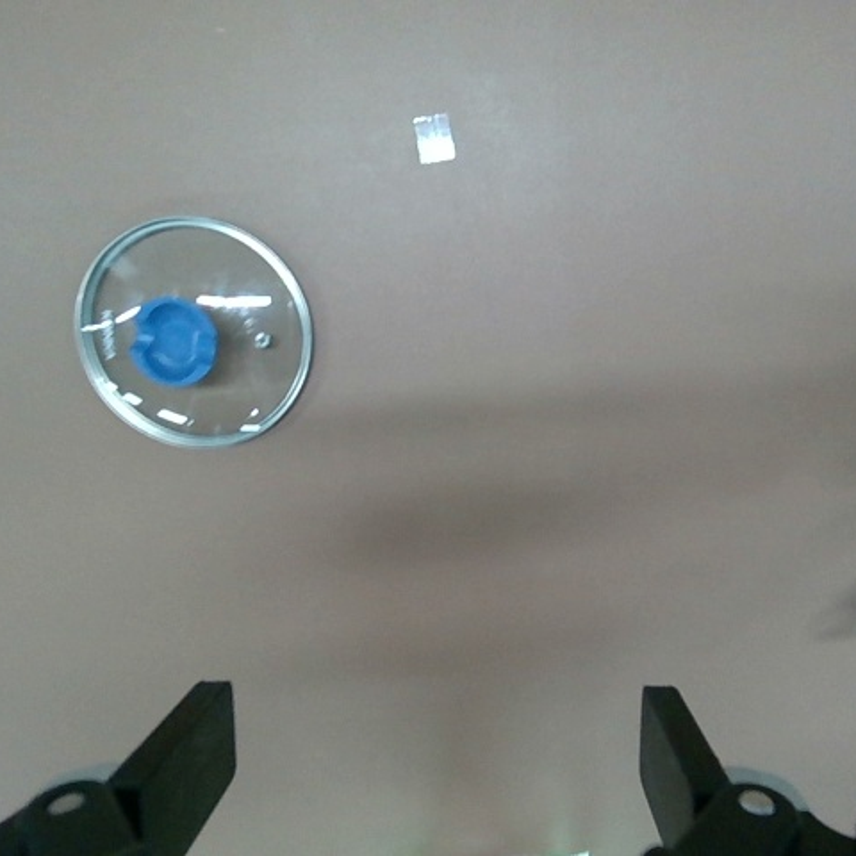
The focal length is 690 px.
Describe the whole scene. A clear round lid with a knob in its middle lies on a plain, greyish-brown surface, with a small shiny pale patch above and to the right of it. Two black gripper fingers reach in from the bottom corners, and soft shadows fall across the surface.
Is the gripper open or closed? The gripper is open, with its two fingers wide apart.
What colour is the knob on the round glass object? The knob is blue.
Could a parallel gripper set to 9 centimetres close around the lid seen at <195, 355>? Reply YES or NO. NO
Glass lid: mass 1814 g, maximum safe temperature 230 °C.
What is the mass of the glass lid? 1814 g
